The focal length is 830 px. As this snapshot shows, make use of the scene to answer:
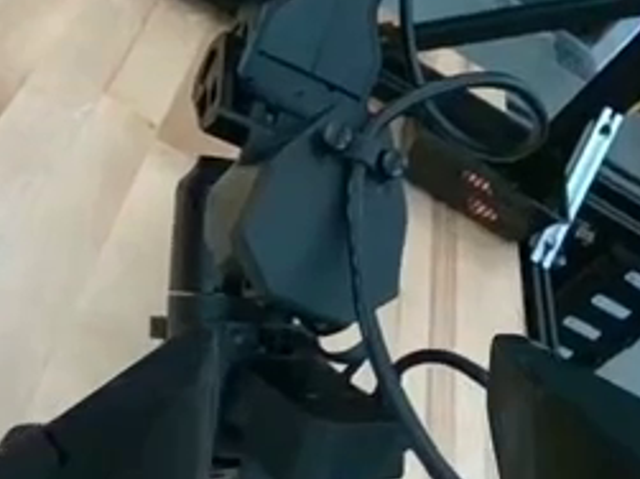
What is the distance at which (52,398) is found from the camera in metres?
0.41

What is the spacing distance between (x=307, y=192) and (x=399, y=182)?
4.1 centimetres

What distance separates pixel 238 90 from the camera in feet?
1.15

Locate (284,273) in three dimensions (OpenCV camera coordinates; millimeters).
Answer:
(-13, 12, 288)

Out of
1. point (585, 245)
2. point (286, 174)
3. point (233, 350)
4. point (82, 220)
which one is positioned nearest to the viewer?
point (286, 174)

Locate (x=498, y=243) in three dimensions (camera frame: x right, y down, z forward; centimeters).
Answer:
(15.5, 0.3, 73.4)

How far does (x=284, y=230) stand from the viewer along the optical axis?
0.943 ft

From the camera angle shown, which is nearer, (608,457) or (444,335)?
(608,457)

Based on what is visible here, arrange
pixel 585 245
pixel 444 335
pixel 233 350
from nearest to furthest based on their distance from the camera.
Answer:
pixel 233 350 → pixel 444 335 → pixel 585 245

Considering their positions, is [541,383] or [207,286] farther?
[207,286]

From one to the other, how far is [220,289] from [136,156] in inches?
9.46

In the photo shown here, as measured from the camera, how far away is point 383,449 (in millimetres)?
324

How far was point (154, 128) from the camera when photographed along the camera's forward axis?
1.909ft

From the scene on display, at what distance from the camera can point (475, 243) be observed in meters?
0.71

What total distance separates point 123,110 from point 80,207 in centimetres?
10.3

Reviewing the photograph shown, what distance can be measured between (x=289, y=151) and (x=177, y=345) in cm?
19.5

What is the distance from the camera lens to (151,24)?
66.1cm

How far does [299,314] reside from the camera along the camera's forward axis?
0.29m

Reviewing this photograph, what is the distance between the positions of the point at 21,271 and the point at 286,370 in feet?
0.63

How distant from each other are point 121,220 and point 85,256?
1.61 inches

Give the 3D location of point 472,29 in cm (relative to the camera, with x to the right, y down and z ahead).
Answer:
(13.1, -18.2, 71.9)

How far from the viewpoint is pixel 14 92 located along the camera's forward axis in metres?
0.53

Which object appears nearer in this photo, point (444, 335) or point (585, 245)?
point (444, 335)
